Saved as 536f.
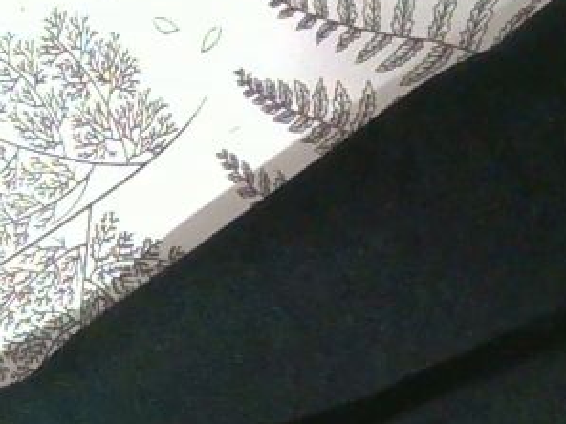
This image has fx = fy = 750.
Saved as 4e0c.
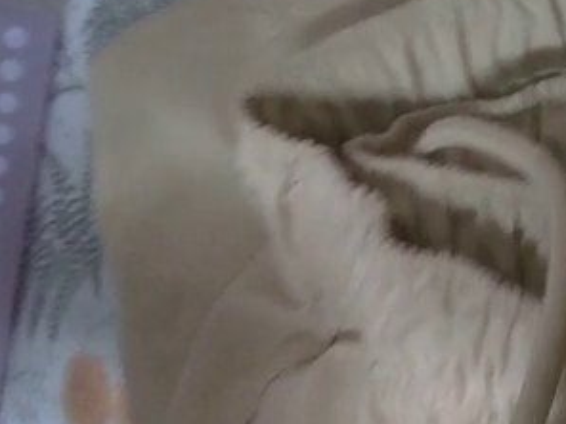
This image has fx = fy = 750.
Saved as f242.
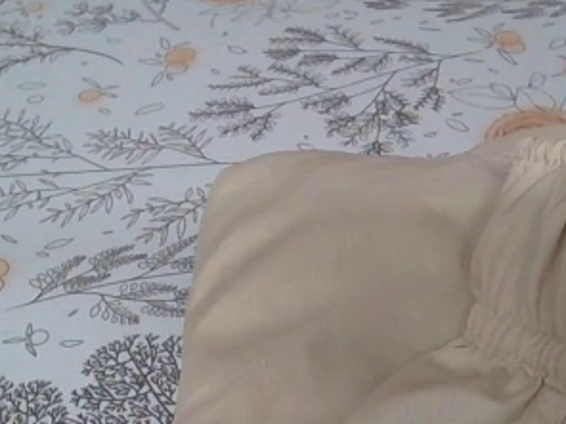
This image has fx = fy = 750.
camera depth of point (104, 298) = 23 cm
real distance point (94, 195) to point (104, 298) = 5 cm
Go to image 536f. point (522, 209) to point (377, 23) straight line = 5 cm
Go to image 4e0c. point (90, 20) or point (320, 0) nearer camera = point (320, 0)
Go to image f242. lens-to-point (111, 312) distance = 23 cm
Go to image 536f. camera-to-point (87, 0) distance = 19 cm
